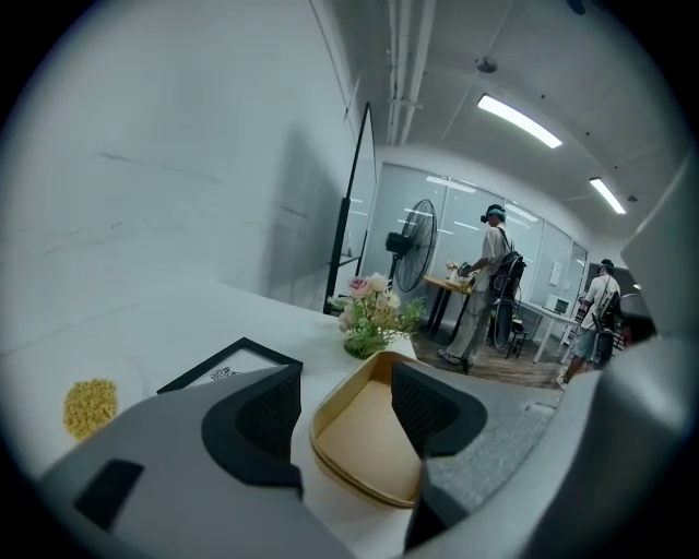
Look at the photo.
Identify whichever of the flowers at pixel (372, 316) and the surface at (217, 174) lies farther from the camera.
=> surface at (217, 174)
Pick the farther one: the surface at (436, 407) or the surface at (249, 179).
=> surface at (249, 179)
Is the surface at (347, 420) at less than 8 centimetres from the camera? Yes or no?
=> No.
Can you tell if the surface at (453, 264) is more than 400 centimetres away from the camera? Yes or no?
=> No.
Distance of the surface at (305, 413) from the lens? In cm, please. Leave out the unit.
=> 15.6
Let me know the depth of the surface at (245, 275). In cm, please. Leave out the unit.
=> 60.3
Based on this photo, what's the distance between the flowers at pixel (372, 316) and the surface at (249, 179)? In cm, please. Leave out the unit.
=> 62.4
